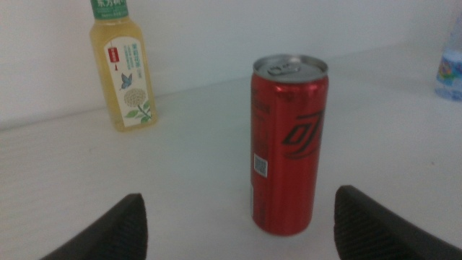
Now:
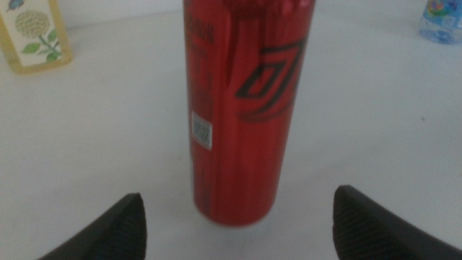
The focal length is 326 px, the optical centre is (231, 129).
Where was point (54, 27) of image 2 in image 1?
[148, 99]
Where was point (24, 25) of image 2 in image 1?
[129, 98]
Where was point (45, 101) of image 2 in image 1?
[140, 151]
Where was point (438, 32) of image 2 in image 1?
[452, 91]
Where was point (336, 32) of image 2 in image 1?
[362, 93]
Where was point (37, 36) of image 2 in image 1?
[136, 105]
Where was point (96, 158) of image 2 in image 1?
[181, 190]
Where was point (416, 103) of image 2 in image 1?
[428, 151]
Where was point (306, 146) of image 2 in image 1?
[335, 183]
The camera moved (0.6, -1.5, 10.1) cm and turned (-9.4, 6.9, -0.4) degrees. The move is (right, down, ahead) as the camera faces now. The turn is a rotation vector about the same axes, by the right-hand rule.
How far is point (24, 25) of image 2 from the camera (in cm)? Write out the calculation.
Match in image 1: (129, 98)
Lens distortion: small
Corrected for the turn = (129, 98) rotated by (9.4, -6.9, 0.4) degrees = (80, 39)
Parallax in x = 80 - 24 = 56 px
Pixels from centre = 80 - 231 = -151 px
Depth = (focal length * move right - pixels from centre * move ahead) / parallax = (326 * 0.6 - (-151) * 10.1) / 56 = (195.6 - (-1525.1)) / 56 = 1720.7 / 56 = 30.7 cm
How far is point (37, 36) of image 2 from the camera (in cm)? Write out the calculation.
Match in image 1: (136, 105)
Lens distortion: small
Corrected for the turn = (136, 105) rotated by (9.4, -6.9, 0.4) degrees = (89, 47)
Parallax in x = 89 - 37 = 52 px
Pixels from centre = 89 - 231 = -142 px
Depth = (focal length * move right - pixels from centre * move ahead) / parallax = (326 * 0.6 - (-142) * 10.1) / 52 = (195.6 - (-1434.2)) / 52 = 1629.8 / 52 = 31.3 cm
